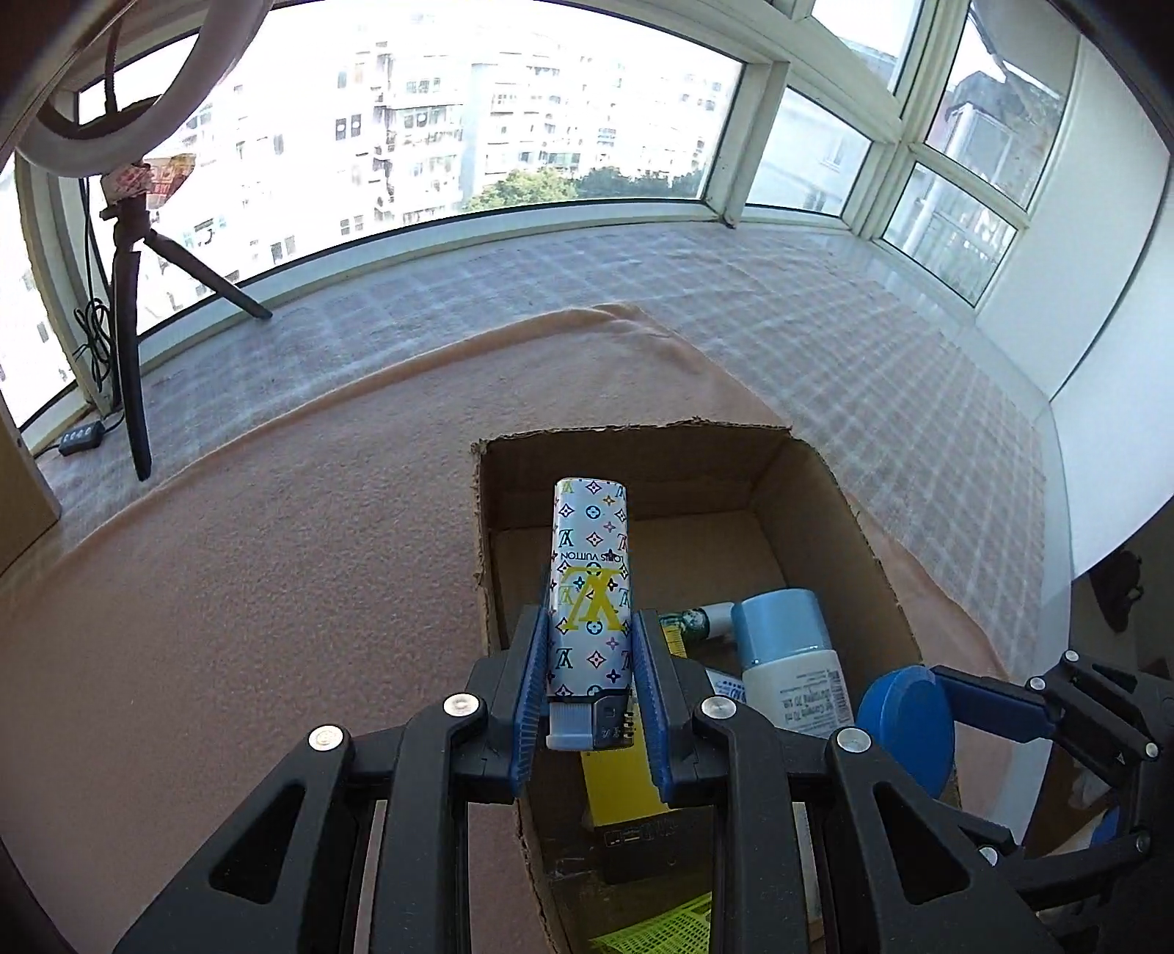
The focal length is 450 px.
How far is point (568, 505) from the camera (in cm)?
13.6
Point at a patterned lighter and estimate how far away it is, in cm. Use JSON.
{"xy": [588, 674], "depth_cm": 11.0}
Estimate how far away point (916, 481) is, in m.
0.327
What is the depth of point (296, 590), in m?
0.188
